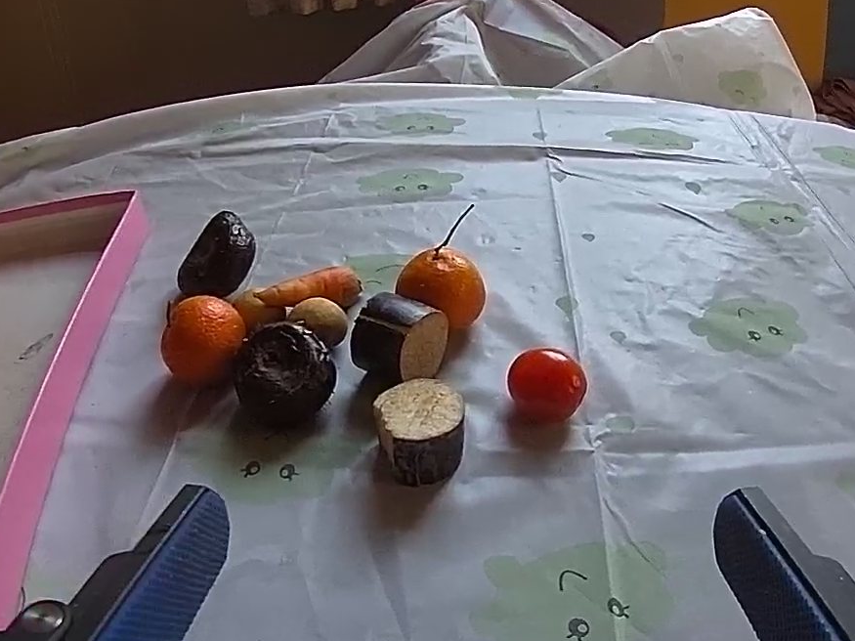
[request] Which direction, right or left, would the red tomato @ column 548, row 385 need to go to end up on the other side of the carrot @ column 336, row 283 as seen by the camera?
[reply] Left
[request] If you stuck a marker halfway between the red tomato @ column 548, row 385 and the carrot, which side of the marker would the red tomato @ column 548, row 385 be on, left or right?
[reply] Right
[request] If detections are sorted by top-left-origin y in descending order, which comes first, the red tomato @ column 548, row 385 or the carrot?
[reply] The red tomato
